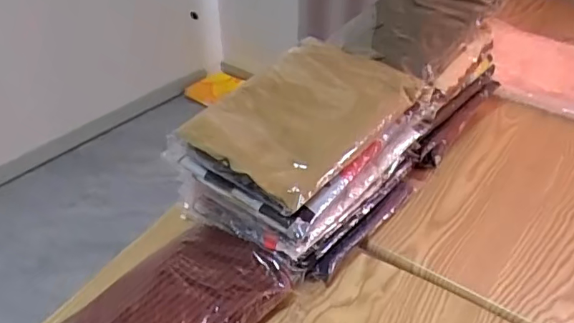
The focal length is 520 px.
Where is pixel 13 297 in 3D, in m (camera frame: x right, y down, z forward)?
(-0.811, 0.405, 1.545)

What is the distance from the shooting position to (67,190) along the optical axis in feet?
5.997

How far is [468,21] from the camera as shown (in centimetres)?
82.7

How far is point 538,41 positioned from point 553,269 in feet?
2.364

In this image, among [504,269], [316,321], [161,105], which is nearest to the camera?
[316,321]

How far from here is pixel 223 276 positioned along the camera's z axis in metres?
0.601

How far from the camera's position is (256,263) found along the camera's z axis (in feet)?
2.015

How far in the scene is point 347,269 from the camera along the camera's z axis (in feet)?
2.246

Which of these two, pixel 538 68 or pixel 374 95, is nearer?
pixel 374 95

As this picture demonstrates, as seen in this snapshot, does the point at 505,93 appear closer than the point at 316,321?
No

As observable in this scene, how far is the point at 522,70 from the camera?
1250 millimetres

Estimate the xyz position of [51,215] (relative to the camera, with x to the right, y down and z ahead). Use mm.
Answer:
(-782, 180, 1729)

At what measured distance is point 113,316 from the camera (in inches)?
22.41

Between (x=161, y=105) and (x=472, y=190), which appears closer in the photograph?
(x=472, y=190)

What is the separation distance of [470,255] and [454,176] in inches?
6.65

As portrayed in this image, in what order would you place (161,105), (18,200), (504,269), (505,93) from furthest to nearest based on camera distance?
(161,105) > (18,200) > (505,93) > (504,269)

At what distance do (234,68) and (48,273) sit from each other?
130.1cm

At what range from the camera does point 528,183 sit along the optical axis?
0.841 metres

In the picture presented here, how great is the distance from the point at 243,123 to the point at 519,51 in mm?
848

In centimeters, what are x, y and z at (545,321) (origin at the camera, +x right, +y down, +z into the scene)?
(31.0, 19.2, 62.3)

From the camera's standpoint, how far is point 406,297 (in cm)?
65.1

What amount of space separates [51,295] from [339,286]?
3.886 ft

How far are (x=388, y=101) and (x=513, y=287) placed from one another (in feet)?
0.941
